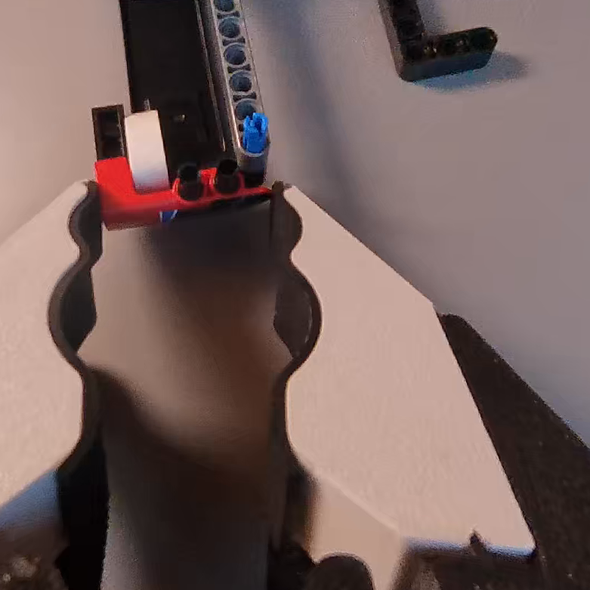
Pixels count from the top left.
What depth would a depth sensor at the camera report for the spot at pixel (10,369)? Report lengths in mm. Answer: 78mm.
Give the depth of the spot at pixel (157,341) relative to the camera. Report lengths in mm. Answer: 148mm.
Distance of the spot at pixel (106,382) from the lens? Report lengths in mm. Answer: 146mm.
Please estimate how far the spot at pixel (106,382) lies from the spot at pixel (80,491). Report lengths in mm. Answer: 78mm.
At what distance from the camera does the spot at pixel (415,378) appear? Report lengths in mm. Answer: 88mm.
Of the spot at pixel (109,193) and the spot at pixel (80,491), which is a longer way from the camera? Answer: The spot at pixel (109,193).
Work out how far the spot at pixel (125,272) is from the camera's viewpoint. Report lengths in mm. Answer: 152mm.
